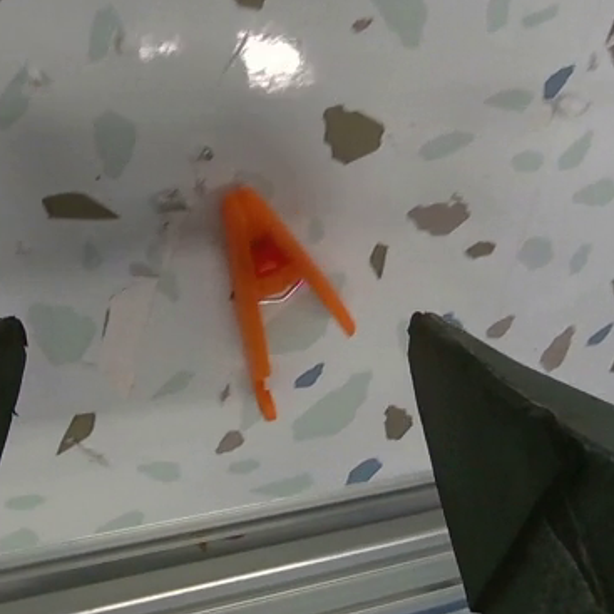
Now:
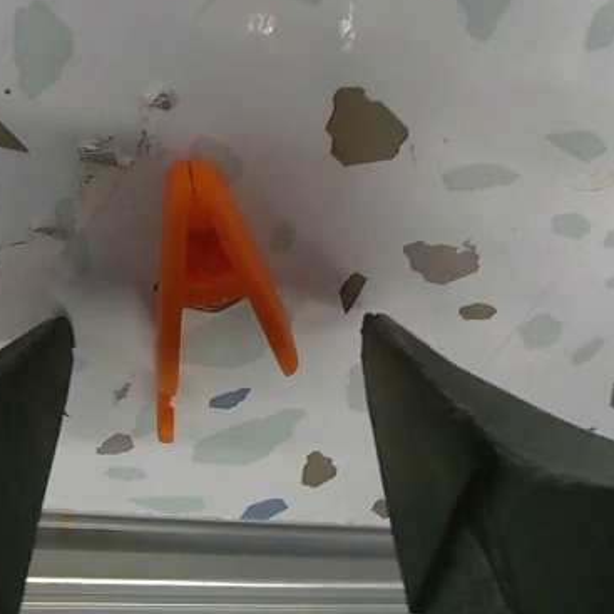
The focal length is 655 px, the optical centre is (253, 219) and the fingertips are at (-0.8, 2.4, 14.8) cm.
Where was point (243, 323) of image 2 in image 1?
[306, 304]
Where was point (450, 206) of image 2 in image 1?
[432, 172]
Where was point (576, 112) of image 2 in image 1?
[500, 77]
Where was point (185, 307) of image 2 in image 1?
[259, 302]
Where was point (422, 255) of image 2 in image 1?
[423, 215]
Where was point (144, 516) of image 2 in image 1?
[264, 513]
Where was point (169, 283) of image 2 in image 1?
[243, 289]
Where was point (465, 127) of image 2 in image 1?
[424, 111]
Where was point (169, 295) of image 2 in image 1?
[245, 299]
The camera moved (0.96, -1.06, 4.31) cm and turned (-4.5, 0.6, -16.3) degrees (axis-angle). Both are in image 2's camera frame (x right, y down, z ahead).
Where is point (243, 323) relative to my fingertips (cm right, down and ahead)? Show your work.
In image 1: (306, 304)
Lens distortion: small
Without the rotation = (306, 304) rotated by (4.5, -0.6, 16.3) degrees = (280, 263)
Disparity in y = 263 - 323 = -60 px
Pixels from centre = 263 - 219 = 44 px
Depth = (focal length × move down - pixels from centre × move ahead) / disparity = (655 × (-1.06) - 44 × 4.31) / (-60) = (-694.3 - 189.64) / (-60) = -883.94 / (-60) = 14.7 cm
Right of the camera = (x - centre x) × depth / focal length = (243 - 253) × 14.7 / 655 = -0.2 cm
Down from the camera = (y - centre y) × depth / focal length = (323 - 219) × 14.7 / 655 = 2.3 cm
Offset = (right, down, depth) - fingertips = (-0.2, 2.3, 14.7) - (-0.8, 2.4, 14.8) = (0.6, -0.1, -0.1) cm
Is that point where the fingertips would close? yes
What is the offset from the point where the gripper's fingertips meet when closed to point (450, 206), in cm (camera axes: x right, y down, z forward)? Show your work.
In image 1: (432, 172)
Lens distortion: small
Without the rotation = (432, 172) rotated by (4.5, -0.6, 16.3) degrees = (439, 172)
Disparity in y = 172 - 206 = -34 px
Pixels from centre = 172 - 219 = -47 px
Depth = (focal length × move down - pixels from centre × move ahead) / disparity = (655 × (-1.06) - (-47) × 4.31) / (-34) = (-694.3 - (-202.57)) / (-34) = -491.73 / (-34) = 14.5 cm
Right of the camera = (x - centre x) × depth / focal length = (450 - 253) × 14.5 / 655 = 4.4 cm
Down from the camera = (y - centre y) × depth / focal length = (206 - 219) × 14.5 / 655 = -0.3 cm
Offset = (right, down, depth) - fingertips = (4.4, -0.3, 14.5) - (-0.8, 2.4, 14.8) = (5.2, -2.7, -0.3) cm
Is that point where the fingertips would close? no
